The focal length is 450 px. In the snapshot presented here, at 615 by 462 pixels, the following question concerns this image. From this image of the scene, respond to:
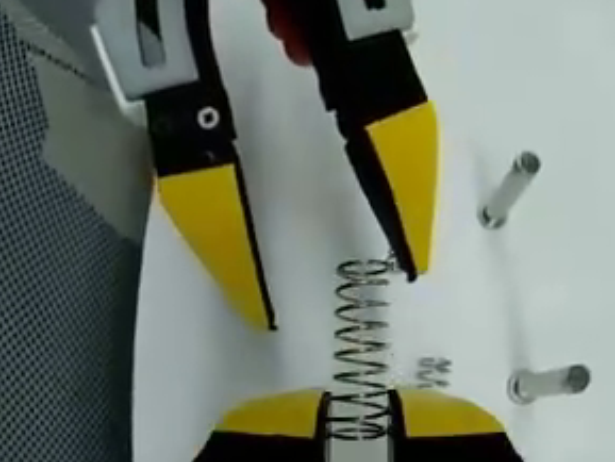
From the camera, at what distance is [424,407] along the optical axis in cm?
9.9

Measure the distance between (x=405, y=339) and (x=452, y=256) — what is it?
0.163 feet

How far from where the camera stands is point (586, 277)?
0.21 m

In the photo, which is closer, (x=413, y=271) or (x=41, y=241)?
(x=413, y=271)

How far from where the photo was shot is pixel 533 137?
24.6cm

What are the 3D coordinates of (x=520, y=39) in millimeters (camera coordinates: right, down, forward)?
(153, -138, 279)

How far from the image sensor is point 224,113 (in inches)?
4.47

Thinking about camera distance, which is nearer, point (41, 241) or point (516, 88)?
point (41, 241)

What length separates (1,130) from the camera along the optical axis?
0.610ft

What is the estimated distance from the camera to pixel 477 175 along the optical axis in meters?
0.24

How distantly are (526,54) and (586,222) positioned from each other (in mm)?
131

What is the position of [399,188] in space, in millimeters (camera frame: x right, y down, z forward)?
(24, -11, 118)

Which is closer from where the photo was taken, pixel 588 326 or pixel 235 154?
pixel 235 154

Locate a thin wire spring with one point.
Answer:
(364,341)

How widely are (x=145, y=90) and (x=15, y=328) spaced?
15.1cm

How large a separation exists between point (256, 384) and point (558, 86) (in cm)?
26.4

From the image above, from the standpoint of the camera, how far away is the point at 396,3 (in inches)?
4.49

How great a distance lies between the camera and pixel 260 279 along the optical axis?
0.12m
